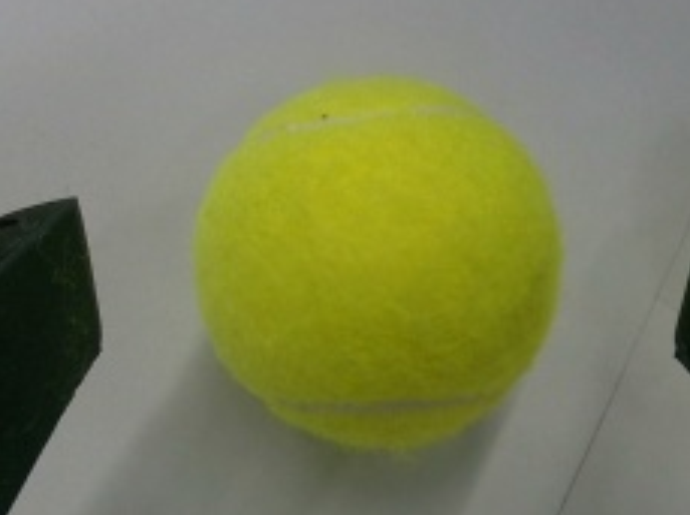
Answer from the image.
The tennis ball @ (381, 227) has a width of 5.9 centimeters.
